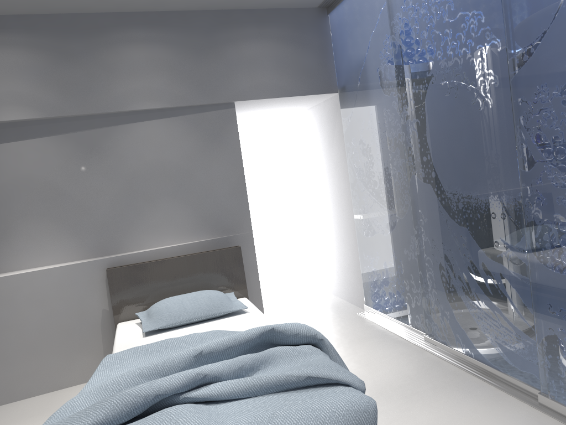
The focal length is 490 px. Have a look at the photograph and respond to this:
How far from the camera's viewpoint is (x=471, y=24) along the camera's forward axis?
2.57 m

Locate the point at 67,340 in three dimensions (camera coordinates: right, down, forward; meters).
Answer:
(-1.59, 0.94, 3.63)

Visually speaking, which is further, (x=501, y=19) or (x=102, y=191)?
(x=102, y=191)

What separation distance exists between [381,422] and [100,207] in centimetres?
258

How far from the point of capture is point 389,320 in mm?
4038

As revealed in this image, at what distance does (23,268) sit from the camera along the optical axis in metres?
3.69

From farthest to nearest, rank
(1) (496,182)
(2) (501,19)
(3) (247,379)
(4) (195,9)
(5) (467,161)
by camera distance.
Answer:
(4) (195,9), (5) (467,161), (1) (496,182), (2) (501,19), (3) (247,379)

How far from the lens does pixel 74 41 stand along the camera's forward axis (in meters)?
3.68

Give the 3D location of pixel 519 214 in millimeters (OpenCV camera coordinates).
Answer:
(1182, 10, 2453)

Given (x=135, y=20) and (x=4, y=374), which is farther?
(x=135, y=20)

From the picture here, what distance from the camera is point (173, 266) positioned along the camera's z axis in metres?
3.79

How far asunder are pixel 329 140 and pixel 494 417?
2.94 meters

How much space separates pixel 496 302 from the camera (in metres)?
2.72

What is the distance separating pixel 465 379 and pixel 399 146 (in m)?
1.59

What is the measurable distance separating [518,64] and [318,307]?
314cm

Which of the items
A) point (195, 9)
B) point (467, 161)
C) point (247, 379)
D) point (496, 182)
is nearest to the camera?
point (247, 379)

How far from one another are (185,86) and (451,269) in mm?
2455

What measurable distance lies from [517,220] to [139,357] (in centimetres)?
209

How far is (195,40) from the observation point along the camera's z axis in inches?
156

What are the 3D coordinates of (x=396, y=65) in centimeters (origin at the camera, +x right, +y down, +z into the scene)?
(77, -100, 333)

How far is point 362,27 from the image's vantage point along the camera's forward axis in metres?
3.74

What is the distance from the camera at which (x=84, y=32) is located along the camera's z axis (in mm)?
3698
